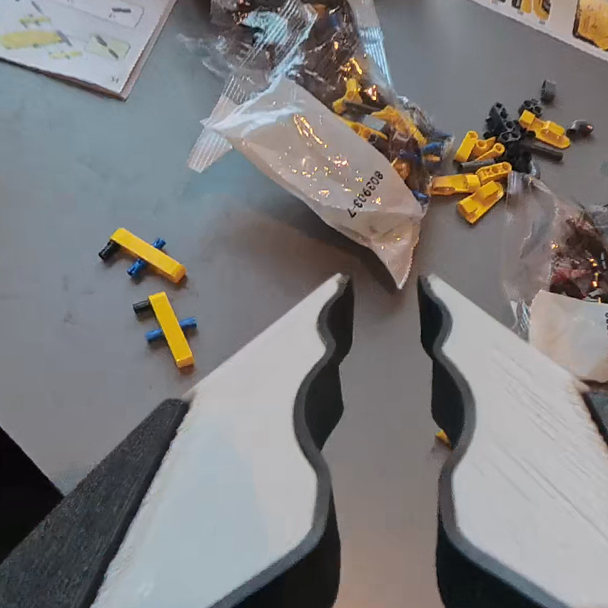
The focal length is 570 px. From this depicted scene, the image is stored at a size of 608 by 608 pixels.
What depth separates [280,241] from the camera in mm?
323

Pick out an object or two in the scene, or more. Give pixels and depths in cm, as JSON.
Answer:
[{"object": "parts bag", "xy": [330, 168], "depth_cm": 29.4}]

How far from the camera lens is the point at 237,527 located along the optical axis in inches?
2.89

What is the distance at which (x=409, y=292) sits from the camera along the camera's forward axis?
320 millimetres

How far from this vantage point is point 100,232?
31.3cm

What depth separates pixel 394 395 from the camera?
29.3cm

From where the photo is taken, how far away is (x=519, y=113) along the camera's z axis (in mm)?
386

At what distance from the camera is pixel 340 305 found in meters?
0.127
